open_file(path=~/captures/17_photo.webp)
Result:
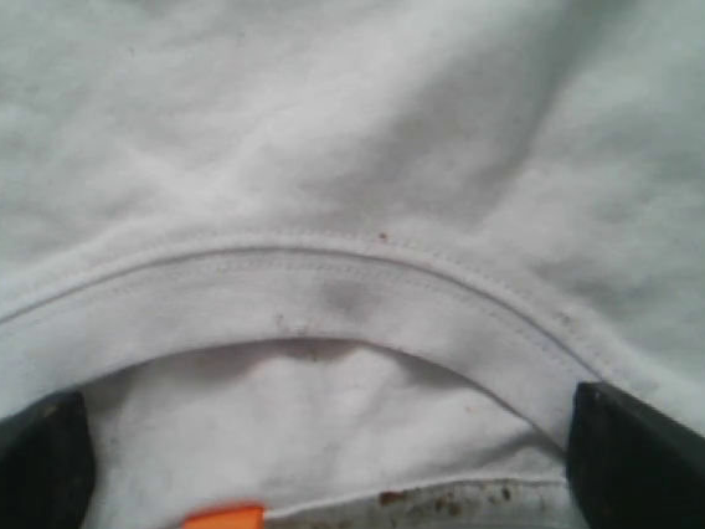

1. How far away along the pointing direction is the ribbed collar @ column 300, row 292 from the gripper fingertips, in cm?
The ribbed collar @ column 300, row 292: 1.0 centimeters.
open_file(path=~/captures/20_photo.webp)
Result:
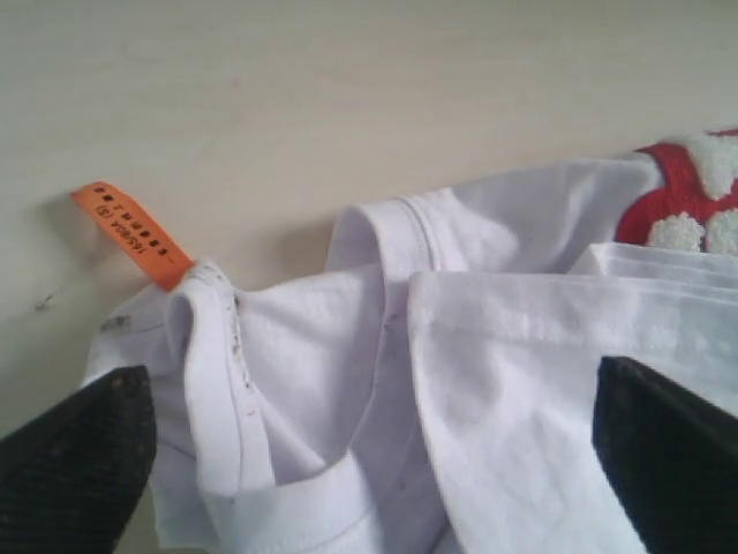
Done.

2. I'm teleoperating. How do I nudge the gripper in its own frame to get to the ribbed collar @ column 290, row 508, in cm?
It's 2.3 centimeters left, 4.8 centimeters down and 2.0 centimeters forward.
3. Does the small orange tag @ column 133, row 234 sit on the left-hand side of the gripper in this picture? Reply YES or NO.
YES
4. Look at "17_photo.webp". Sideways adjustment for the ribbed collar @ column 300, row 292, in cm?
For the ribbed collar @ column 300, row 292: 0.6 centimeters left.
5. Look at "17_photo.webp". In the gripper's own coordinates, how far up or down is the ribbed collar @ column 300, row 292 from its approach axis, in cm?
That's 2.5 centimeters up, gripper frame.
